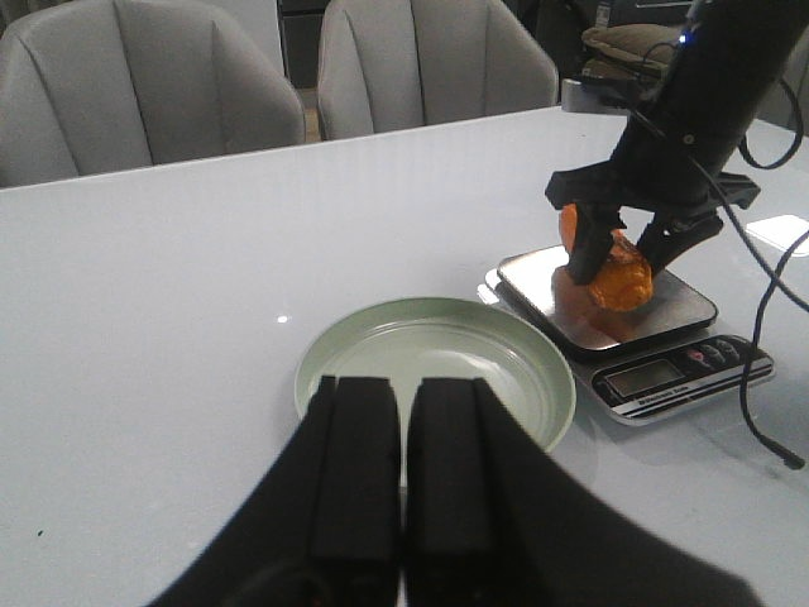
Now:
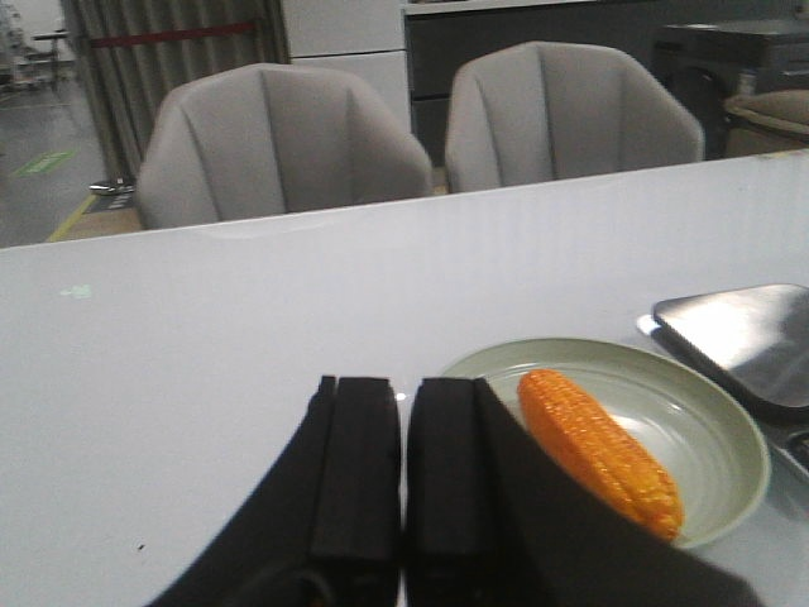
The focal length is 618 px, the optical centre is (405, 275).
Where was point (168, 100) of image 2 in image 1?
[8, 36]
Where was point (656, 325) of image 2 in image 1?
[500, 280]
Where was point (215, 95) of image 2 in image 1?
[61, 29]
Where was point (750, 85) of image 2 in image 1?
[605, 17]
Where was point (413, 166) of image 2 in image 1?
[285, 106]
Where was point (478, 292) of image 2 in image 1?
[350, 248]
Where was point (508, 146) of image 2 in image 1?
[379, 84]
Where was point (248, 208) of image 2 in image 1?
[110, 151]
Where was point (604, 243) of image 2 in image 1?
[464, 193]
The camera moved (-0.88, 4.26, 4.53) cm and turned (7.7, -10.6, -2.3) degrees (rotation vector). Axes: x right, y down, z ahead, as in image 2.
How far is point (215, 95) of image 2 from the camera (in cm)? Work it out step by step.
Same point in image 1: (61, 29)
Lens distortion: small
Corrected for the turn = (61, 29) rotated by (-7.7, 10.6, 2.3) degrees = (216, 126)
Disparity in y = 126 − 95 = 31 px
Pixels from centre = 126 − 275 = -149 px
Depth = (focal length × move down − pixels from centre × move ahead) / disparity = (618 × 4.26 − (-149) × 4.53) / 31 = (2632.68 − (-674.97)) / 31 = 3307.65 / 31 = 106.7 cm
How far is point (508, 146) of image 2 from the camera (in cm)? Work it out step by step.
Same point in image 1: (379, 84)
Lens distortion: small
Corrected for the turn = (379, 84) rotated by (-7.7, 10.6, 2.3) degrees = (499, 172)
Disparity in y = 172 − 146 = 26 px
Pixels from centre = 172 − 275 = -103 px
Depth = (focal length × move down − pixels from centre × move ahead) / disparity = (618 × 4.26 − (-103) × 4.53) / 26 = (2632.68 − (-466.59)) / 26 = 3099.27 / 26 = 119.2 cm
